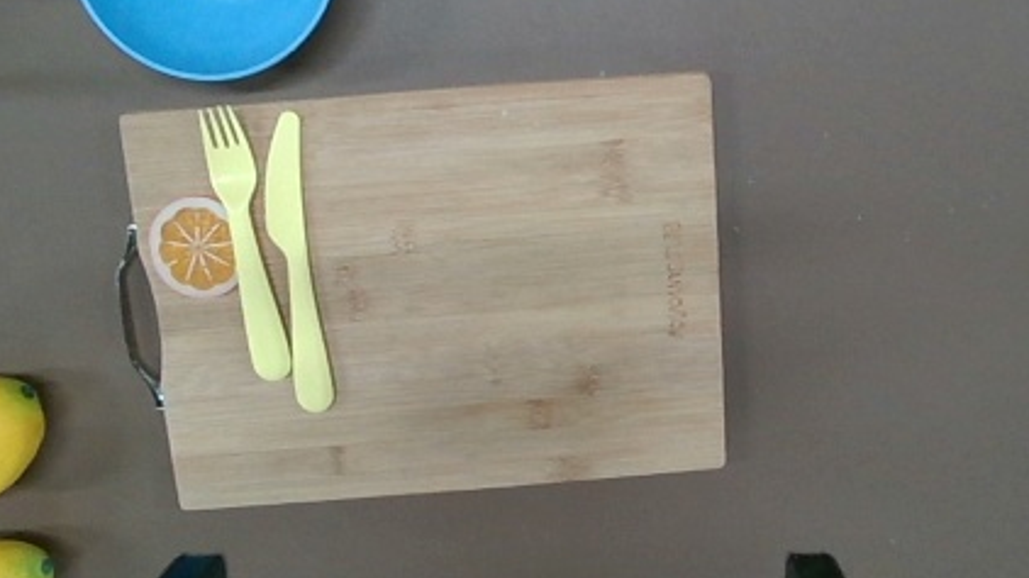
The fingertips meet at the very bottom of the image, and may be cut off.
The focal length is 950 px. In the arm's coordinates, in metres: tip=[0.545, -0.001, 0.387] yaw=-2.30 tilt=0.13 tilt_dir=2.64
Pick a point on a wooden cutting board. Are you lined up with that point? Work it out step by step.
Wooden cutting board: at (515, 237)
Spot straight below the gripper: (530, 189)
Error right in the image ≈ -0.009 m
Error up in the image ≈ -0.027 m
Image right, in the arm's axes = (cos(yaw), sin(yaw)) = (cos(-2.30), sin(-2.30)) = (-0.666, -0.746)
Image up, in the arm's axes = (-sin(yaw), cos(yaw)) = (0.746, -0.666)
Move = error right * image right + error up * image up = -0.009 * (-0.666, -0.746) + (-0.027) * (0.746, -0.666) = (-0.014, 0.025) m
Target = tip + move = (0.545, -0.001) + (-0.014, 0.025) = (0.531, 0.024) m
Length of the move = sqrt((-0.014)^2 + 0.025^2) = 0.029 m
Lined up (within 0.02 m)? 0.029 >= 0.02, so no
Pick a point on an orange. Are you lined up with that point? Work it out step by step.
Orange: at (188, 237)
Spot straight below the gripper: (530, 189)
Error right in the image ≈ -0.192 m
Error up in the image ≈ -0.021 m
Image right, in the arm's axes = (cos(yaw), sin(yaw)) = (cos(-2.30), sin(-2.30)) = (-0.666, -0.746)
Image up, in the arm's axes = (-sin(yaw), cos(yaw)) = (0.746, -0.666)
Move = error right * image right + error up * image up = -0.192 * (-0.666, -0.746) + (-0.021) * (0.746, -0.666) = (0.112, 0.157) m
Target = tip + move = (0.545, -0.001) + (0.112, 0.157) = (0.657, 0.156) m
Length of the move = sqrt(0.112^2 + 0.157^2) = 0.193 m
Lined up (within 0.02 m)? 0.193 >= 0.02, so no
